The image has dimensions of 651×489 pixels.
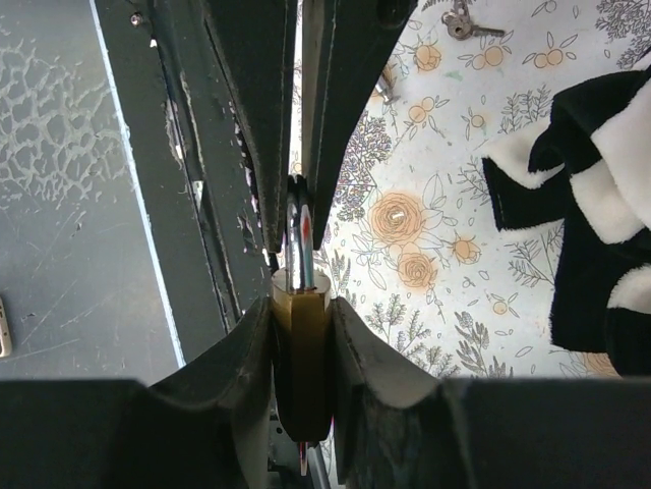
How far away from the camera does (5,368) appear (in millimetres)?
536

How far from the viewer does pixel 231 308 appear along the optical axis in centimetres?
40.1

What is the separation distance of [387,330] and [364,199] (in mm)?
105

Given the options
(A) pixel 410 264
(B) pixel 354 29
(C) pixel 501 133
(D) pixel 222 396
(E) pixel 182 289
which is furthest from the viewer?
(E) pixel 182 289

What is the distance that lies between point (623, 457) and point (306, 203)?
0.320ft

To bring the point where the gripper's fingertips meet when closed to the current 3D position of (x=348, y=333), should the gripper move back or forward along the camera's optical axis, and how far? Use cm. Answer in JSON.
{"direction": "back", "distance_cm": 4.3}

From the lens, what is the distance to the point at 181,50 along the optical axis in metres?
0.386

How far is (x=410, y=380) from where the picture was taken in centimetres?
7.7

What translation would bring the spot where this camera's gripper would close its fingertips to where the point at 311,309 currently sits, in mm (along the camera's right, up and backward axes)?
(4, 3, 35)

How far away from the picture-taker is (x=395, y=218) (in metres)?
0.338

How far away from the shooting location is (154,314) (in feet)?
1.422

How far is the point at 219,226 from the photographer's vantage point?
39.5 centimetres

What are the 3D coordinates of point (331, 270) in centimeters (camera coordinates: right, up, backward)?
(0.4, -2.1, -36.2)

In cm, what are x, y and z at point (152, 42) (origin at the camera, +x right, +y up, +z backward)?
(-15.8, 18.4, -39.3)

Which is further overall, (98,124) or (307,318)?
(98,124)

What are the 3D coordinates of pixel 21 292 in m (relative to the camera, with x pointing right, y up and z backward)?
(-0.363, -0.058, -0.505)

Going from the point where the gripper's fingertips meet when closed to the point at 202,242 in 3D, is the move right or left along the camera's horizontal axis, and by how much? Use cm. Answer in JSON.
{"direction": "left", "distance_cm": 10.6}

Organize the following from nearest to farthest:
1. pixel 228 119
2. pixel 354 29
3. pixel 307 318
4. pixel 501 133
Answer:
pixel 354 29
pixel 307 318
pixel 501 133
pixel 228 119

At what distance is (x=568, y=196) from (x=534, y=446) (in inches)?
11.05

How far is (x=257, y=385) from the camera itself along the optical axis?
0.326ft

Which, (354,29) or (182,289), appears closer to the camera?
(354,29)

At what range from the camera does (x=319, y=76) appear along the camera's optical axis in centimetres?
9.6

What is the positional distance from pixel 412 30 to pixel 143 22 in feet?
0.806

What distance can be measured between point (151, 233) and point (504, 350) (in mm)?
327

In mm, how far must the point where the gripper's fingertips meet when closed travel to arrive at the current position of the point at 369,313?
213

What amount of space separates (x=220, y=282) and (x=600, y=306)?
0.295 metres

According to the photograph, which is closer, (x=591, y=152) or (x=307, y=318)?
(x=307, y=318)
